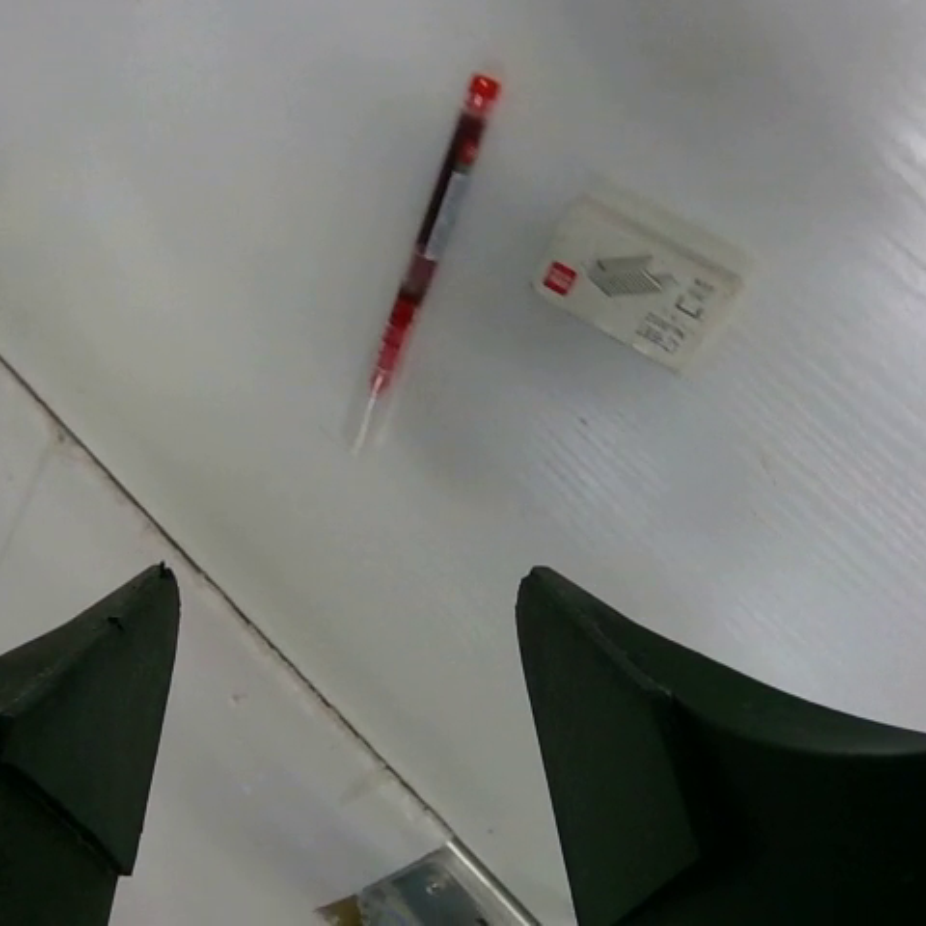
left or right to line up w/ the red pen at column 483, row 91? Right
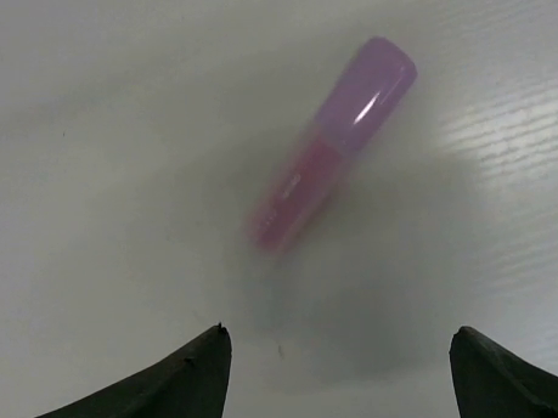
left or right to line up w/ the lilac-pink marker at column 377, row 78? Right
